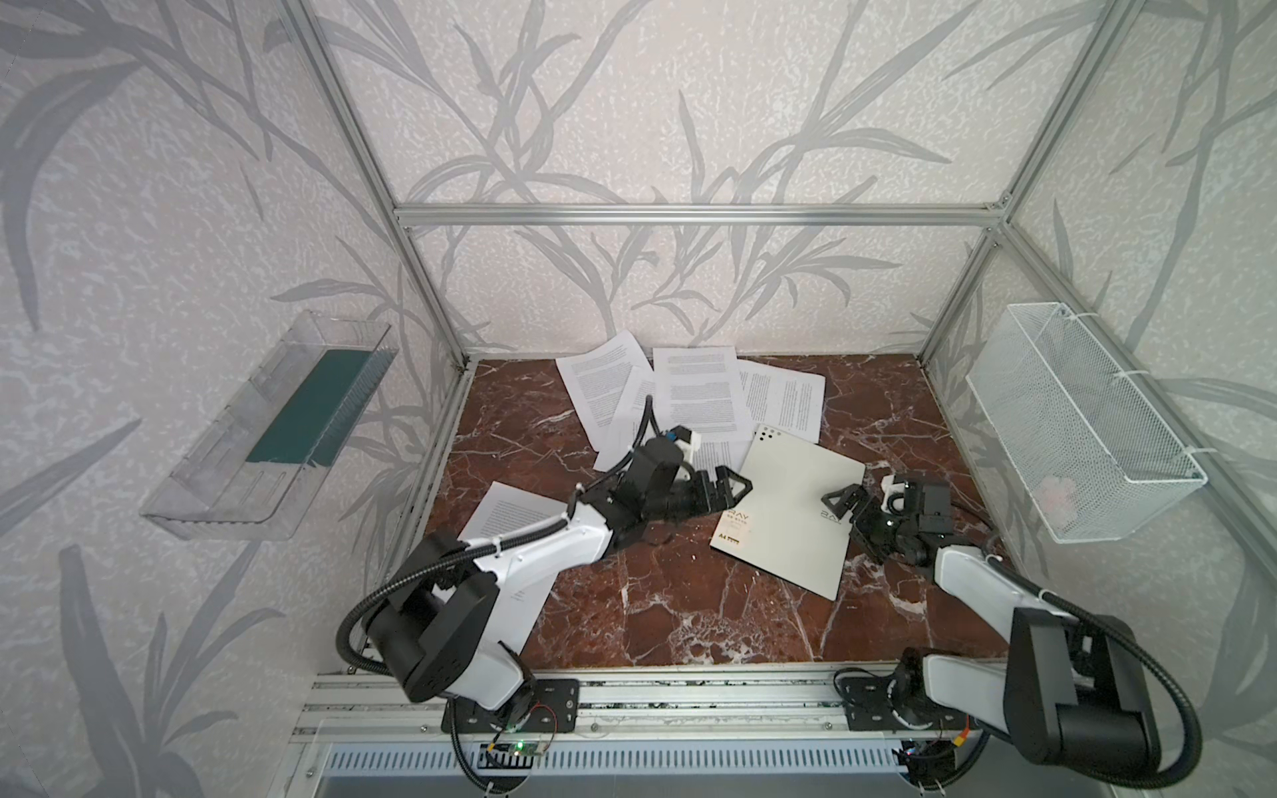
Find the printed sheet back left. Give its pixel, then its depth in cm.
(599, 372), 121.5 cm
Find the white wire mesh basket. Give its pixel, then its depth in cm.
(1083, 463), 78.9 cm
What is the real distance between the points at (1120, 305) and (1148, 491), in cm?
31.4
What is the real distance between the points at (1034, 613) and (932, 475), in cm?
61.3
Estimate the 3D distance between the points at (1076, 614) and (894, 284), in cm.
83.0
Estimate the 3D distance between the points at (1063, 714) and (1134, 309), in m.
0.620
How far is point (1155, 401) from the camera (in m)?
0.665
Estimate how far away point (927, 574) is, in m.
0.657
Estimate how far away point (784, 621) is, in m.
0.841
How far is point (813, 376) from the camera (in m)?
1.201
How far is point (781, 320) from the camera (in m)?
1.208
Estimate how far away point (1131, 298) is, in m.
0.735
